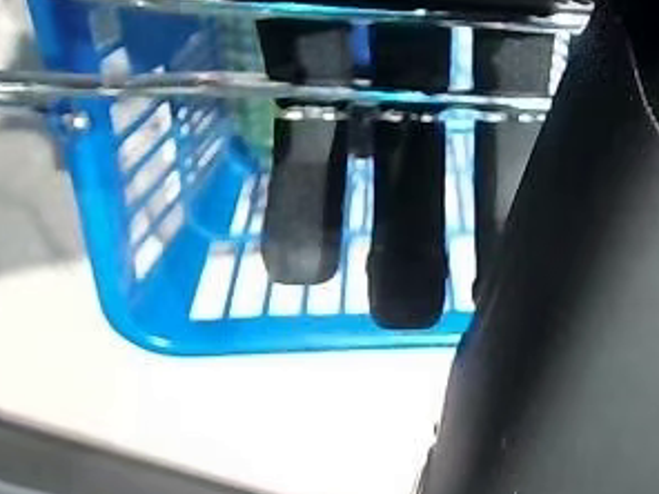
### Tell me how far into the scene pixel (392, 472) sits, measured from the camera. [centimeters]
75.2

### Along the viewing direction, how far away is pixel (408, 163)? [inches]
6.4

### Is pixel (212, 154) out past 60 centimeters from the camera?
no

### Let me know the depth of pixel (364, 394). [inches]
27.9

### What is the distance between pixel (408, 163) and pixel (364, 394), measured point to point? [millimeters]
570

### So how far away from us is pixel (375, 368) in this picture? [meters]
0.699

